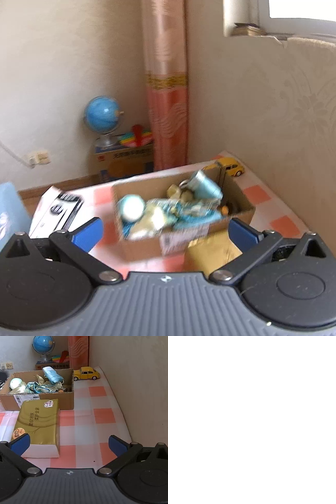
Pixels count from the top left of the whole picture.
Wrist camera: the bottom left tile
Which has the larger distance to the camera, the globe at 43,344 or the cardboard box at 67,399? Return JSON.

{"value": "globe"}

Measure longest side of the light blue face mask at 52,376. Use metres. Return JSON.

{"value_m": 0.065}

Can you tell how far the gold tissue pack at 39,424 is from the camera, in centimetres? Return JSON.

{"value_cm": 24.3}

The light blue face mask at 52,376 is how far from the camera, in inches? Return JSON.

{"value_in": 13.2}

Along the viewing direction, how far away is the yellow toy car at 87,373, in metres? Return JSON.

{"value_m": 0.456}

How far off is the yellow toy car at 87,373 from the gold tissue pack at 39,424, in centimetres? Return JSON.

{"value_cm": 29.7}

